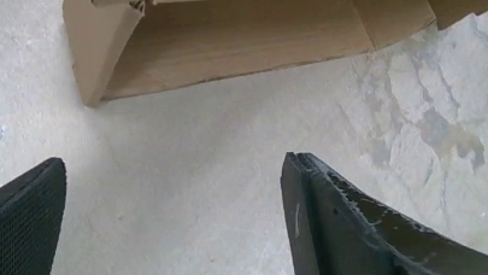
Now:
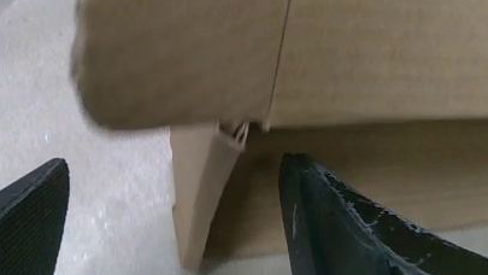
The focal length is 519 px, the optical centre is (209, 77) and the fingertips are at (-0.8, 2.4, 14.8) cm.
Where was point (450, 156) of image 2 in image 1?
[260, 23]
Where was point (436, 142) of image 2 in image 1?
[251, 14]
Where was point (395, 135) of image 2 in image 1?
[224, 9]
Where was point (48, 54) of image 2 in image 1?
out of view
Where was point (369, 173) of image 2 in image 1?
[209, 33]
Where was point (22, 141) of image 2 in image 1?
out of view
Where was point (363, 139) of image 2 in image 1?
[208, 10]
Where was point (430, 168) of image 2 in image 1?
[247, 32]
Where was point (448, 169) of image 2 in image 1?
[259, 32]
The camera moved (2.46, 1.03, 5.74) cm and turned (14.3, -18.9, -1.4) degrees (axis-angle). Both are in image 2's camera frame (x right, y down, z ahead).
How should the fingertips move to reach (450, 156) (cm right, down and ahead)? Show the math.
Match in image 1: (260, 23)
Lens distortion: small
Without the rotation = (260, 23) rotated by (-14.3, 18.9, 1.4) degrees = (447, 159)
Disparity in x = 447 - 450 = -3 px, too small to triangulate
Depth by eye ≈ 19.8 cm
Right of the camera = (x - centre x) × depth / focal length = (450 - 209) × 19.8 / 519 = 9.2 cm
Down from the camera = (y - centre y) × depth / focal length = (156 - 77) × 19.8 / 519 = 3.0 cm
From the fingertips = (right, down, depth) - fingertips = (9.2, 3.0, 19.8) - (-0.8, 2.4, 14.8) = (10.0, 0.6, 5.0) cm
If I closed now, would that point be between the fingertips? no
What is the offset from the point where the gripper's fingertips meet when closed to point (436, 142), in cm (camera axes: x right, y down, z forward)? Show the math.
Match in image 1: (251, 14)
Lens distortion: small
Without the rotation = (251, 14) rotated by (-14.3, 18.9, 1.4) degrees = (436, 149)
Disparity in y = 149 - 142 = 7 px, too small to triangulate
Depth by eye ≈ 20.0 cm
Right of the camera = (x - centre x) × depth / focal length = (436 - 209) × 20.0 / 519 = 8.7 cm
Down from the camera = (y - centre y) × depth / focal length = (142 - 77) × 20.0 / 519 = 2.5 cm
From the fingertips = (right, down, depth) - fingertips = (8.7, 2.5, 20.0) - (-0.8, 2.4, 14.8) = (9.5, 0.1, 5.2) cm
If I closed now, would that point be between the fingertips? no
